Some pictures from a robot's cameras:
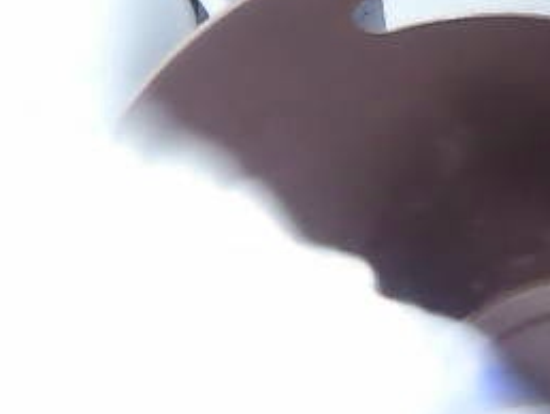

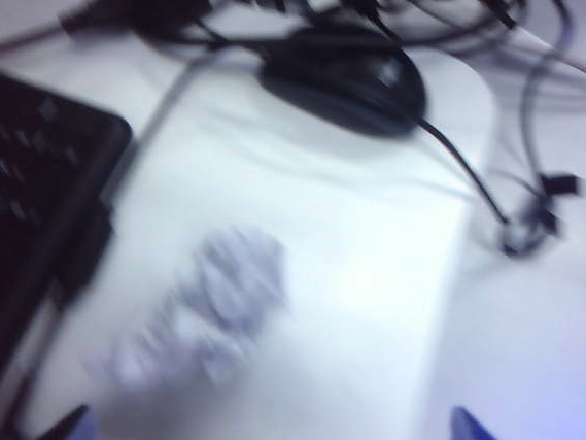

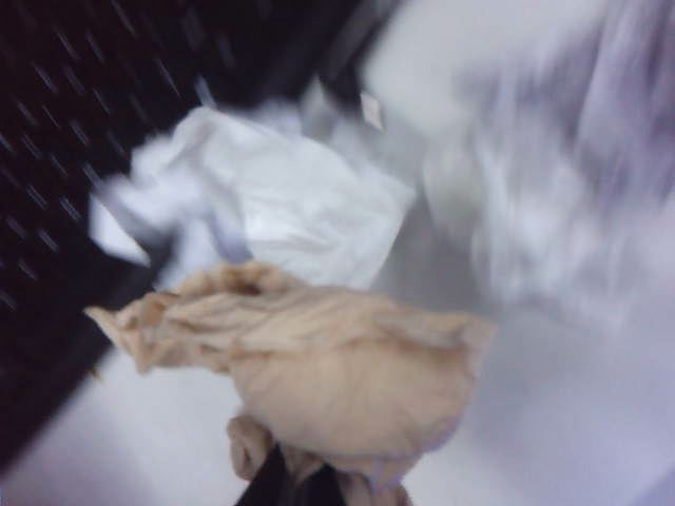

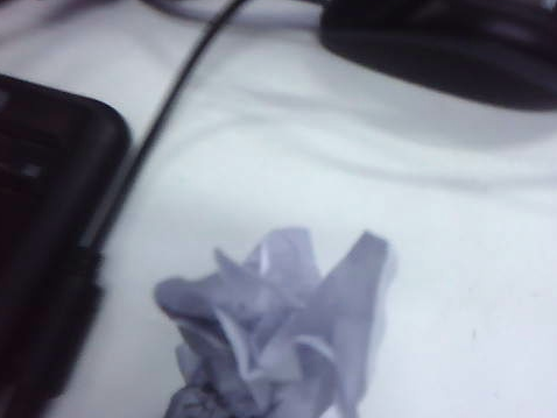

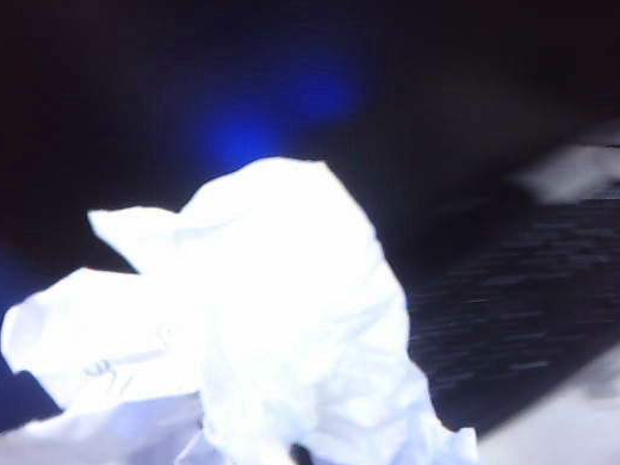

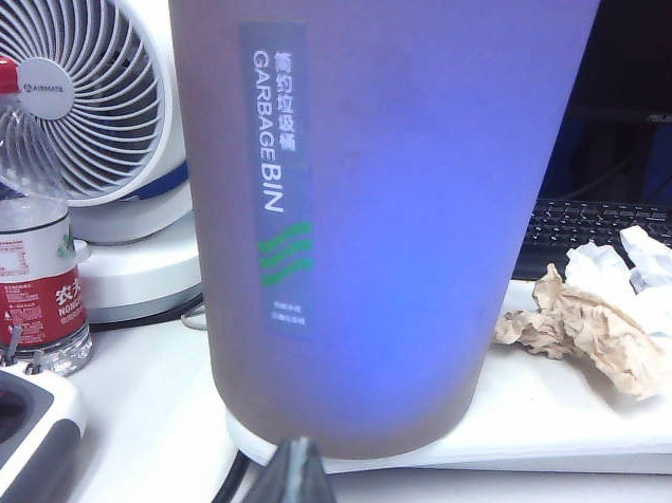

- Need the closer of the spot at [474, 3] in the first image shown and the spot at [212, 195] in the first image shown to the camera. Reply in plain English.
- Of the spot at [474, 3] in the first image shown and the spot at [212, 195] in the first image shown, the one in front from the camera's view is the spot at [212, 195] in the first image shown.
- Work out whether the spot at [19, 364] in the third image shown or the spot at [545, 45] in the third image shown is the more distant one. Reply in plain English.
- Comparing the spot at [545, 45] in the third image shown and the spot at [19, 364] in the third image shown, the more distant object is the spot at [19, 364] in the third image shown.
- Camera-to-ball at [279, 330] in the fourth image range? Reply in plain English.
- In camera coordinates, the ball at [279, 330] in the fourth image has a depth of 114 mm.
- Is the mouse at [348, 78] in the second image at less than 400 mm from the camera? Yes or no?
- yes
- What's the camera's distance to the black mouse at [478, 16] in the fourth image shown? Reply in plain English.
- In camera coordinates, the black mouse at [478, 16] in the fourth image shown has a depth of 170 mm.
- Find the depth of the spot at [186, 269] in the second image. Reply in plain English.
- From the lens, the spot at [186, 269] in the second image is about 250 mm away.
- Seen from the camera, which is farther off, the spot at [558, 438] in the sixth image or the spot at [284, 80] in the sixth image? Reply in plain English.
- Between the spot at [558, 438] in the sixth image and the spot at [284, 80] in the sixth image, the more distant from the lens is the spot at [558, 438] in the sixth image.
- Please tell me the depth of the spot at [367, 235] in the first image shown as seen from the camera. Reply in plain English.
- The camera sees the spot at [367, 235] in the first image shown at a depth of 396 mm.
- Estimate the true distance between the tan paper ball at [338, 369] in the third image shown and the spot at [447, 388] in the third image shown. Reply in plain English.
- Taking depth into account, the tan paper ball at [338, 369] in the third image shown and the spot at [447, 388] in the third image shown are 25 mm apart.
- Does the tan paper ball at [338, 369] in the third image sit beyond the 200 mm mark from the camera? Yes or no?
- no
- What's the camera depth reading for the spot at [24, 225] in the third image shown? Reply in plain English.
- Seen from the camera, the spot at [24, 225] in the third image shown lies at a depth of 226 mm.
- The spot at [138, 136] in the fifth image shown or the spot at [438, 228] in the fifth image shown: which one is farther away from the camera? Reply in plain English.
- Depth comparison of the spot at [138, 136] in the fifth image shown and the spot at [438, 228] in the fifth image shown: the farther is the spot at [438, 228] in the fifth image shown.
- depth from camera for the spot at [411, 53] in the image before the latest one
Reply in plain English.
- The spot at [411, 53] in the image before the latest one appears at a camera distance of 338 mm.
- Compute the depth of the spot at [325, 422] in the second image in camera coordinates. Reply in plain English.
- The camera sees the spot at [325, 422] in the second image at a depth of 216 mm.
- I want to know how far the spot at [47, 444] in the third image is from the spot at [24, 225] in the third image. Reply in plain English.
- Straight-line distance, the spot at [47, 444] in the third image to the spot at [24, 225] in the third image: 112 mm.
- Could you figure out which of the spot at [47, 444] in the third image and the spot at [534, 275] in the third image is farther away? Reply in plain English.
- Between the spot at [47, 444] in the third image and the spot at [534, 275] in the third image, the object deeper in the scene is the spot at [47, 444] in the third image.
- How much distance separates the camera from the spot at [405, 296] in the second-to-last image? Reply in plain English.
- In camera coordinates, the spot at [405, 296] in the second-to-last image has a depth of 538 mm.
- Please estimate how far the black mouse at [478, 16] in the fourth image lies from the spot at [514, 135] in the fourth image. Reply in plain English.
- The black mouse at [478, 16] in the fourth image and the spot at [514, 135] in the fourth image sit about 44 mm from each other.
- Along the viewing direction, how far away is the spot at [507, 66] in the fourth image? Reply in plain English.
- The depth of the spot at [507, 66] in the fourth image is 174 mm.
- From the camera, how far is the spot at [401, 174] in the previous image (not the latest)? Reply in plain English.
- In camera coordinates, the spot at [401, 174] in the previous image (not the latest) has a depth of 405 mm.
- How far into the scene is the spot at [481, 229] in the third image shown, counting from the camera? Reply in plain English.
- The distance between the lens and the spot at [481, 229] in the third image shown is 173 mm.
